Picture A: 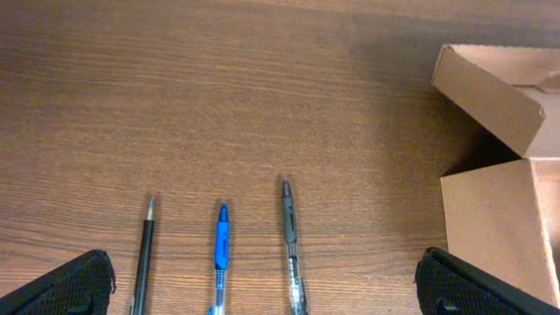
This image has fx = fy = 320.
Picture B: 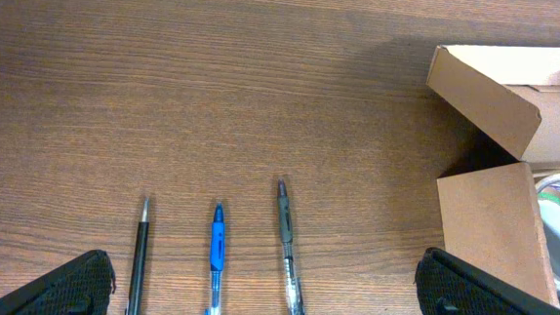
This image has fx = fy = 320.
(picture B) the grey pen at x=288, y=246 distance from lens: 286 millimeters
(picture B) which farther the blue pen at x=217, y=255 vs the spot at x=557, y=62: The spot at x=557, y=62
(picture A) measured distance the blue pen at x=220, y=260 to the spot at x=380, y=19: 304 millimeters
